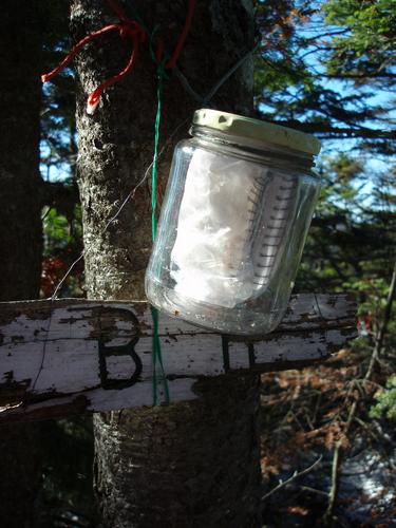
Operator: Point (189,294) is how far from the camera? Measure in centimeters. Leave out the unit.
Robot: 55.3
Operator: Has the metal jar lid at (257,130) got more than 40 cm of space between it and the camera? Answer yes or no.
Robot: Yes
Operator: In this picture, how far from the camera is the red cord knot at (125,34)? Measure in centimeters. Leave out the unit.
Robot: 60.2
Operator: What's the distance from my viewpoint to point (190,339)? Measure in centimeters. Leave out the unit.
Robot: 59.8
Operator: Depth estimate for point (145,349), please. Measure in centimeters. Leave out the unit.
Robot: 58.4
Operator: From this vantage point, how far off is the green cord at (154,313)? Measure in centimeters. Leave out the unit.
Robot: 58.6
